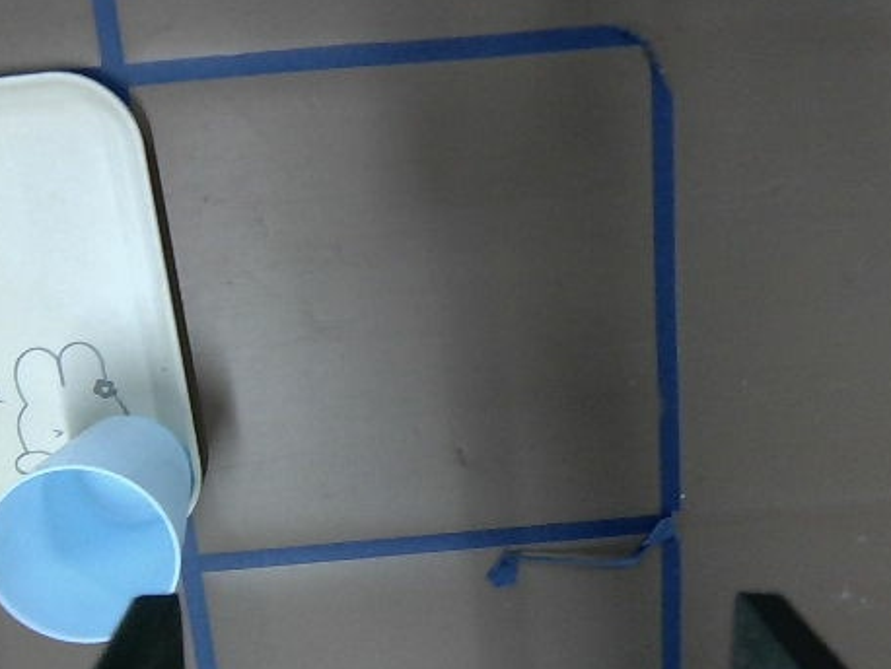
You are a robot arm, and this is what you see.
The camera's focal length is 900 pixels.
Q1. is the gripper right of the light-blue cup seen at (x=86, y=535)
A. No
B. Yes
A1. B.

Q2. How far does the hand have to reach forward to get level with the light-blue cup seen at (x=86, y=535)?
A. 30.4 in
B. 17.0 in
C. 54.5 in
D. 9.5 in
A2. D.

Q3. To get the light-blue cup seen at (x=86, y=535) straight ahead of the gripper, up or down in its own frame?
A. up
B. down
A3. B.

